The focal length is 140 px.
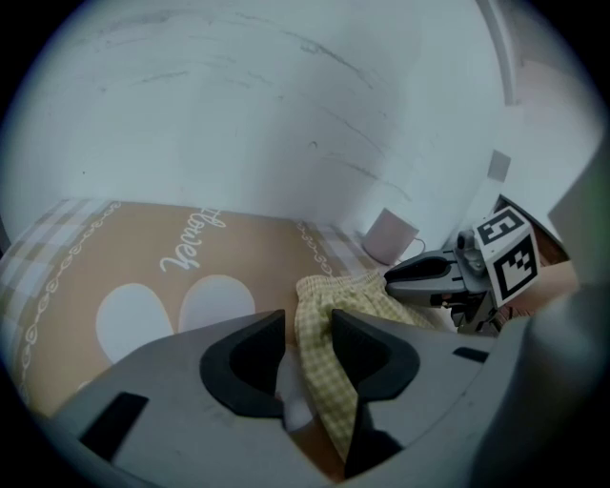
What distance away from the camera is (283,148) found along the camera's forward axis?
0.191m

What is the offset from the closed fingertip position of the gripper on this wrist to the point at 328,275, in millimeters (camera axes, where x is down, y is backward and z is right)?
(-10, -71, 19)

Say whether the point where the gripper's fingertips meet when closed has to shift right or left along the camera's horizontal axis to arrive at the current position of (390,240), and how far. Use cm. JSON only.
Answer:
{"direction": "right", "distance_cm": 14.2}

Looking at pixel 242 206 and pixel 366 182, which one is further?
pixel 366 182

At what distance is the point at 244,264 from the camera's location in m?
0.145

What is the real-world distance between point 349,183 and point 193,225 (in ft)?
0.897

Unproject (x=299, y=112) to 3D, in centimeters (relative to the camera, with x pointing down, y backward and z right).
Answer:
(-18.7, -16.5, -1.1)

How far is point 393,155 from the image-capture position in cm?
26.1

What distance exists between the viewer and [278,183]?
22.1 centimetres

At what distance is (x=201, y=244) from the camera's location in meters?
0.141

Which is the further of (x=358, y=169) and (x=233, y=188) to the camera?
(x=358, y=169)

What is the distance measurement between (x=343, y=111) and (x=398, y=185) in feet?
0.772

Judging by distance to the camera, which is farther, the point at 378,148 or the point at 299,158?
the point at 378,148

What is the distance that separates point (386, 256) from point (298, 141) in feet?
0.823

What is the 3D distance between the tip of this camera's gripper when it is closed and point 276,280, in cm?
5.5

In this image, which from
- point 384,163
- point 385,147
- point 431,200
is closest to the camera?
point 385,147

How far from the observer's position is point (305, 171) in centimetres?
22.5

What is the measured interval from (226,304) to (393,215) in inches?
10.62

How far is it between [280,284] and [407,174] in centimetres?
39.9

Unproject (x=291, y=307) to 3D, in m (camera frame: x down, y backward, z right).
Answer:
(0.060, -0.126, -0.015)

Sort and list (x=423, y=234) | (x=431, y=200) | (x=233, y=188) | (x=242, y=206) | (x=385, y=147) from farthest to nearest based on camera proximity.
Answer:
(x=423, y=234), (x=431, y=200), (x=385, y=147), (x=242, y=206), (x=233, y=188)

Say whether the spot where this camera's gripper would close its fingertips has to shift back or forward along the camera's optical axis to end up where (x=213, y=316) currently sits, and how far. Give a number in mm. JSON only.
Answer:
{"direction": "back", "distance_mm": 18}

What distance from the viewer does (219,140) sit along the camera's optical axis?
0.152m

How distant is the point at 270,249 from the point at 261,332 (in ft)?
0.401

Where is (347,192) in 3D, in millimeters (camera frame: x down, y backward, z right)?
(-104, -279, 82)

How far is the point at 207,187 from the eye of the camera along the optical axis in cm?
18.2

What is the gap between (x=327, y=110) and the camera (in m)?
0.172
